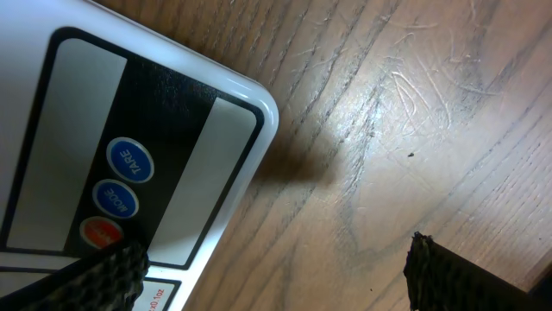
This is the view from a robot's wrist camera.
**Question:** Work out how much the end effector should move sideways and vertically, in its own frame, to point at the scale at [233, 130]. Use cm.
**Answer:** 1.3 cm to the left, 4.1 cm up

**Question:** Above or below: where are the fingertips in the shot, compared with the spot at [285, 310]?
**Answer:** above

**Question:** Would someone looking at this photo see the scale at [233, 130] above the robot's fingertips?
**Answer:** yes

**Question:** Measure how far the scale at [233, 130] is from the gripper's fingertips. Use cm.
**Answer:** 4.5 cm

